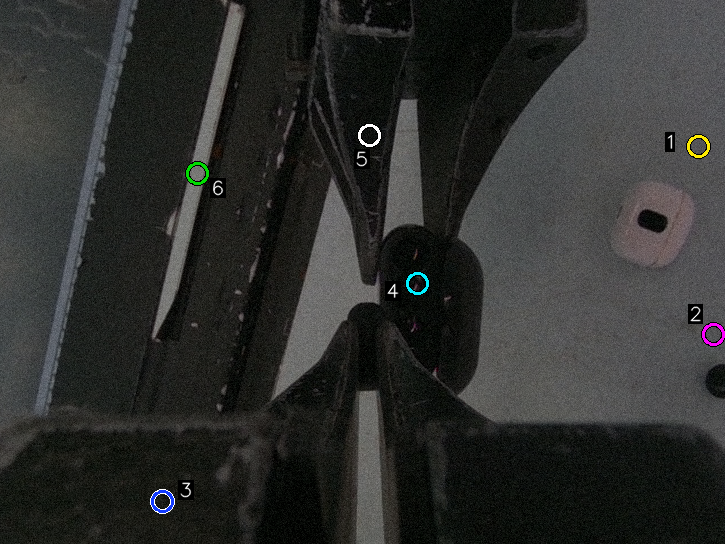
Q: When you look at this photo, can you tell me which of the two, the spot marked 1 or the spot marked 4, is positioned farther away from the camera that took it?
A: The spot marked 1
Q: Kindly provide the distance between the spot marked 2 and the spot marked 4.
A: Roughly 10.6 inches
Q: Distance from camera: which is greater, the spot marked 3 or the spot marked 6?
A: The spot marked 6
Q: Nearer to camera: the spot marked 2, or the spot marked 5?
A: The spot marked 5
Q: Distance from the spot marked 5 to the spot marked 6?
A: Roughly 8.2 inches
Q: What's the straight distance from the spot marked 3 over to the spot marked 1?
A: Roughly 15.3 inches
